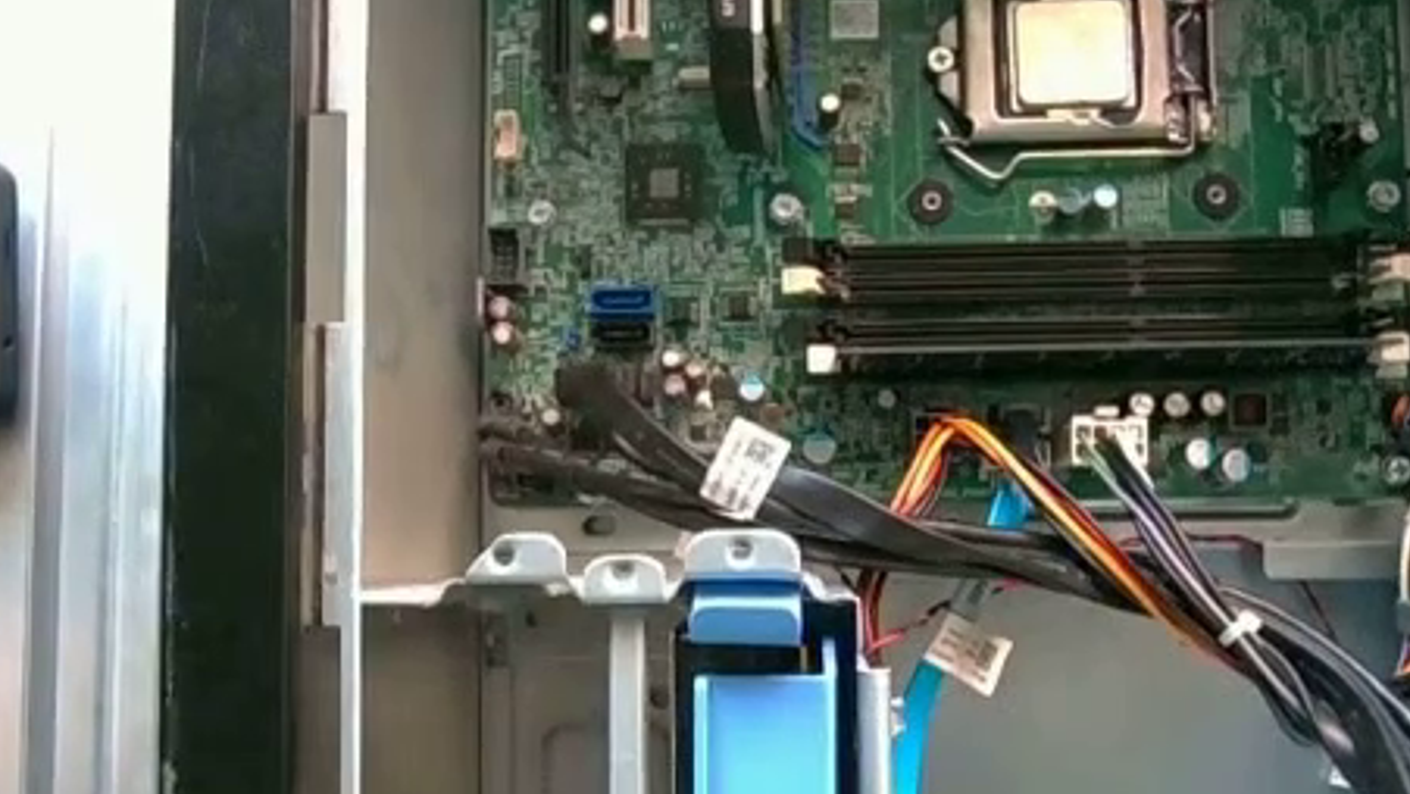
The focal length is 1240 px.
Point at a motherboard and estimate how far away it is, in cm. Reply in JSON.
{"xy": [1052, 129], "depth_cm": 32.4}
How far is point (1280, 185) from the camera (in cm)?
32.5
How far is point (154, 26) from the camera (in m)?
0.362
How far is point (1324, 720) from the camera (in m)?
0.258
